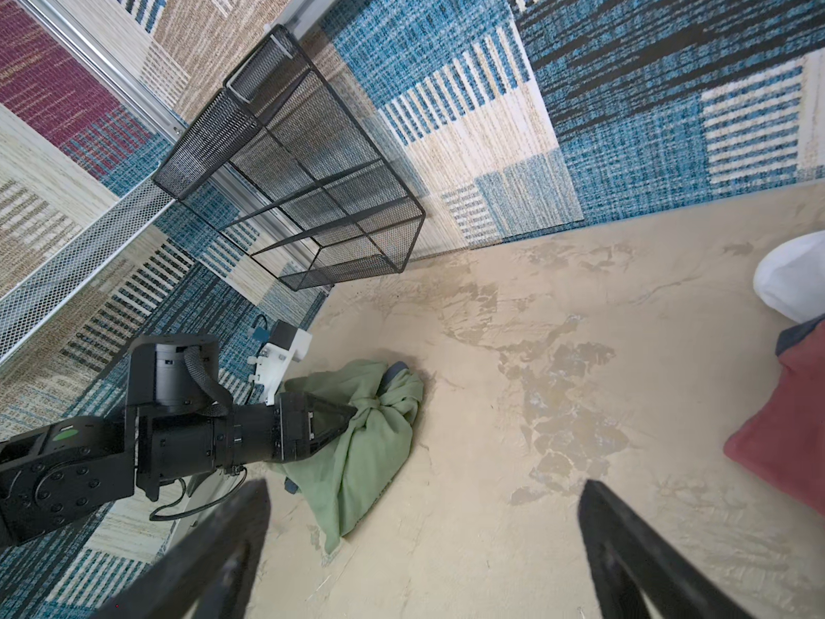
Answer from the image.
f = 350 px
Q: Looking at the image, how far left or right of the fingertips is the cloth at (341, 480), in centimeters? Digits only. Positive means right.
A: -8.8
Q: Along the gripper's pointing direction, would the cloth at (341, 480) lie beyond a 40 cm advance?
A: no
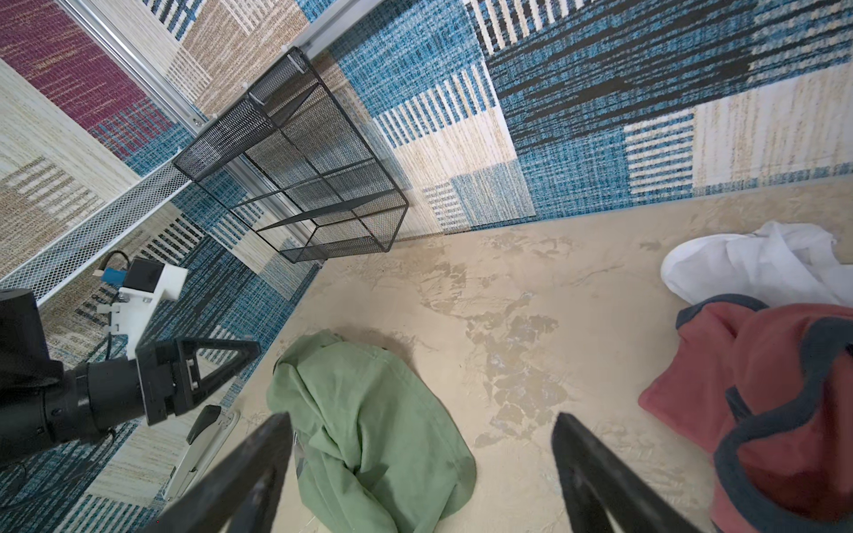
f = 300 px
Q: Looking at the image, how far left or right of the fingertips is the white garment at (777, 265), in centimeters? Digits only. Use signs: + is right.
A: 32.2
Q: Along the gripper's pointing direction, would the white garment at (777, 265) lie beyond a 7.5 cm advance?
A: yes
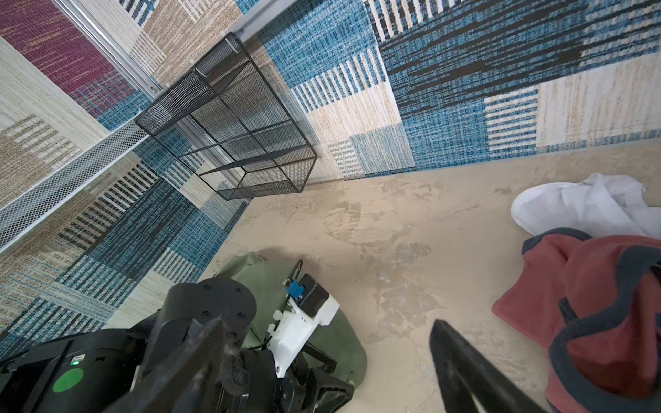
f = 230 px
Q: Looking at the image, how far left or right of the fingertips is the cloth at (581, 302), in centimeters? Digits only. Use signs: + is right.
A: 20.1
Q: Along the gripper's pointing direction, would the cloth at (581, 302) lie beyond a 10 cm advance?
A: no
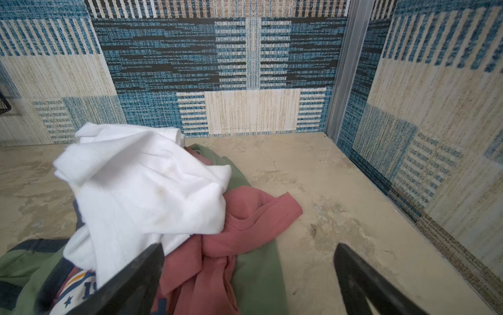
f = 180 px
Q: Looking at the image, how far left or right of the fingertips is the cloth at (198, 268), in centimeters? Digits only. Positive means right.
A: -4.6
Q: Along the gripper's pointing direction, would the cloth at (198, 268) lie beyond a 7 cm advance?
A: no
